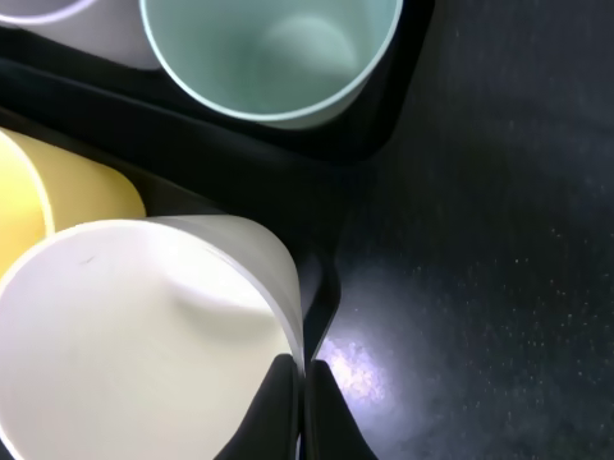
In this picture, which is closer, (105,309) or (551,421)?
(105,309)

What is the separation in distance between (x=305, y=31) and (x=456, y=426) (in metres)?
0.216

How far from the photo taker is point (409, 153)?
8.25 inches

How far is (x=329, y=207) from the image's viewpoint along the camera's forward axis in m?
0.216

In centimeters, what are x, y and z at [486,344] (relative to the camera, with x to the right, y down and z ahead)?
(9.2, 5.9, 21.4)

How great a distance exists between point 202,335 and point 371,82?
145 millimetres

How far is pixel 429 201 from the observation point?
211mm

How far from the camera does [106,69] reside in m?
0.223

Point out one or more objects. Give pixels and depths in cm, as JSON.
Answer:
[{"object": "white cup", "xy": [134, 345], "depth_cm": 13.0}]

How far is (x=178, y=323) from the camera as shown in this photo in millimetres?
142

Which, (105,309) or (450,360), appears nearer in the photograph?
(105,309)

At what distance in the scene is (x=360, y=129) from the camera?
0.211 meters

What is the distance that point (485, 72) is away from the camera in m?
0.203

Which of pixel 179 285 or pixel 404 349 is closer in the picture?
pixel 179 285

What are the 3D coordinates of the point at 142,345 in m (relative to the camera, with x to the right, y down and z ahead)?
(-0.053, 0.037, 0.132)

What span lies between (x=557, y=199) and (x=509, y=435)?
0.124m

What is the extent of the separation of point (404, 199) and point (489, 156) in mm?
46

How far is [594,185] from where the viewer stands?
0.203 m
